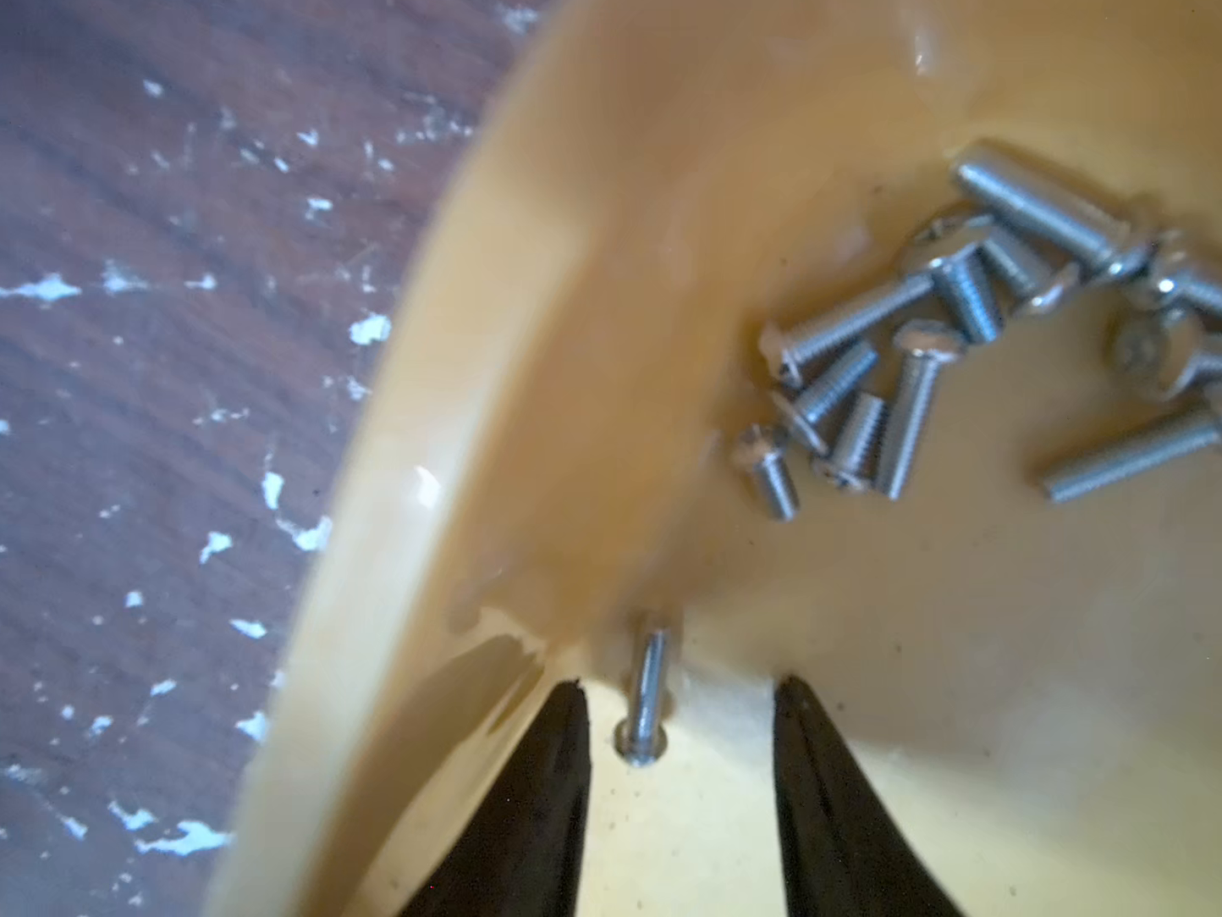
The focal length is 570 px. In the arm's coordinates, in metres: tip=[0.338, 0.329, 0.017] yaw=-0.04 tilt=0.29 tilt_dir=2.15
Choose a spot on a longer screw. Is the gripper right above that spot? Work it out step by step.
Longer screw: at (1035, 202)
Where the gripper would land: (680, 693)
Error right in the image ≈ 0.046 m
Error up in the image ≈ 0.078 m
Image right, in the arm's axes = (cos(yaw), sin(yaw)) = (cos(-0.04), sin(-0.04)) = (0.999, -0.040)
Image up, in the arm's axes = (-sin(yaw), cos(yaw)) = (0.040, 0.999)
Move = error right × image right + error up × image up = 0.046 × (0.999, -0.040) + 0.078 × (0.040, 0.999) = (0.049, 0.076) m
Goal = tip + move = (0.338, 0.329) + (0.049, 0.076) = (0.387, 0.405) m
Distance to move = √(0.049² + 0.076²) = 0.090 m
Lined up (within 0.02 m)? 0.090 ≥ 0.02, so no
